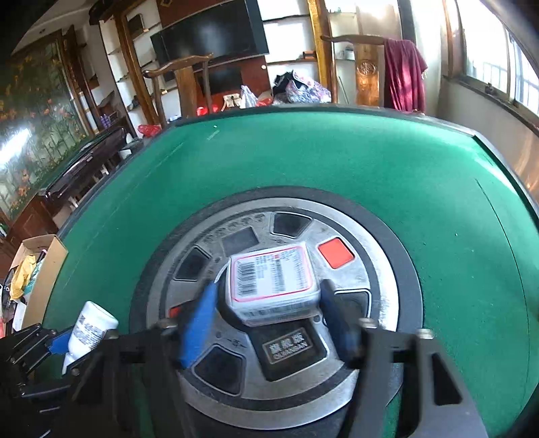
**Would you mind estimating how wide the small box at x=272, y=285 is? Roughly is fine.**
around 5 centimeters

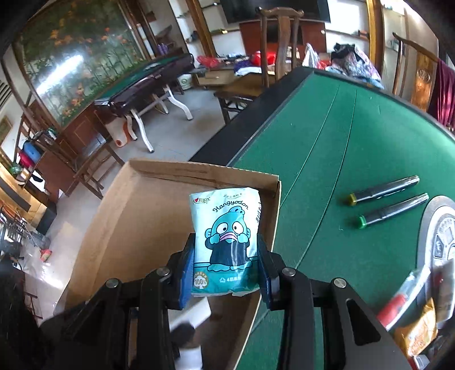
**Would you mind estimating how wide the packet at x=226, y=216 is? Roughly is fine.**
around 4 centimeters

